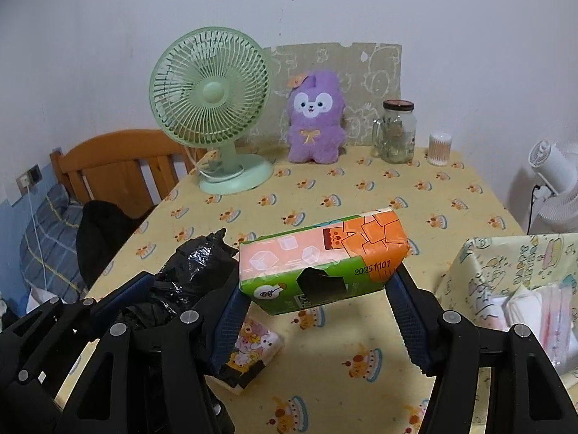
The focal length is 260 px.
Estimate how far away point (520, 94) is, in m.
0.54
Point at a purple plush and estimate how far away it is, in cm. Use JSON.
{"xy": [316, 136], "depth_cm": 56.0}
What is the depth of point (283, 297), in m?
0.10
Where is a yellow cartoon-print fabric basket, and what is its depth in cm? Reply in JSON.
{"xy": [499, 264], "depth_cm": 20.4}
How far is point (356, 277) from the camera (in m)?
0.10
